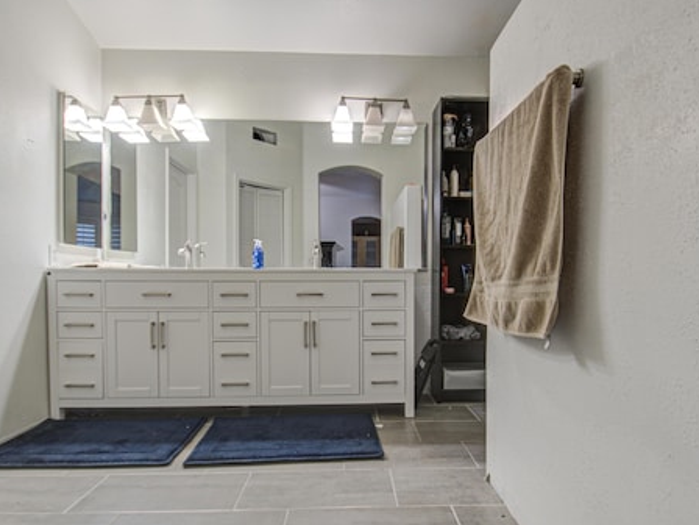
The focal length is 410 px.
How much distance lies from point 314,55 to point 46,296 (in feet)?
7.68

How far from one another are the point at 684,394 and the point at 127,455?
2.15 m

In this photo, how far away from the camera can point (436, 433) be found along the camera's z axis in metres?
2.19

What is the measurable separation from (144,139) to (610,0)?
9.67 ft

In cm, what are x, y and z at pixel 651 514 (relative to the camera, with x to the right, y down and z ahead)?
(57, 47, 73)

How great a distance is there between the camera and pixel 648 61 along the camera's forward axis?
0.77 m

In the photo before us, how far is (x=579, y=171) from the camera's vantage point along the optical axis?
1.00 m

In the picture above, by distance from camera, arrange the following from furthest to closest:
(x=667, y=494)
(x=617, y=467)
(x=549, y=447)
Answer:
(x=549, y=447) > (x=617, y=467) > (x=667, y=494)

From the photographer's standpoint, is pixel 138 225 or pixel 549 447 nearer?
pixel 549 447

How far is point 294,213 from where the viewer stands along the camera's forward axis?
2.99 metres

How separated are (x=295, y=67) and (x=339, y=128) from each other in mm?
546

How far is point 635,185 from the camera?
0.80 meters

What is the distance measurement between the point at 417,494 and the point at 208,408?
5.18 feet

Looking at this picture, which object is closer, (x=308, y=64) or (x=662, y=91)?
(x=662, y=91)

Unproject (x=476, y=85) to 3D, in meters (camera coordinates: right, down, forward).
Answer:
(0.96, -1.33, 3.06)

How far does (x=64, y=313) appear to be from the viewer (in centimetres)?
246

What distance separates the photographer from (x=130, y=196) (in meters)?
3.01

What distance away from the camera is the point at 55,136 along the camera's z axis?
8.48 ft

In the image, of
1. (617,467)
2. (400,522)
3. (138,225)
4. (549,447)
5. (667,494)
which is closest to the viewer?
(667,494)

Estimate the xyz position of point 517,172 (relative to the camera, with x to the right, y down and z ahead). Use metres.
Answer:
(0.51, -0.27, 1.21)

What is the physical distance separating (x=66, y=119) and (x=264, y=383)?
2020mm

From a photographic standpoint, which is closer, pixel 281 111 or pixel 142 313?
pixel 142 313

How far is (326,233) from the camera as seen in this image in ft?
9.75
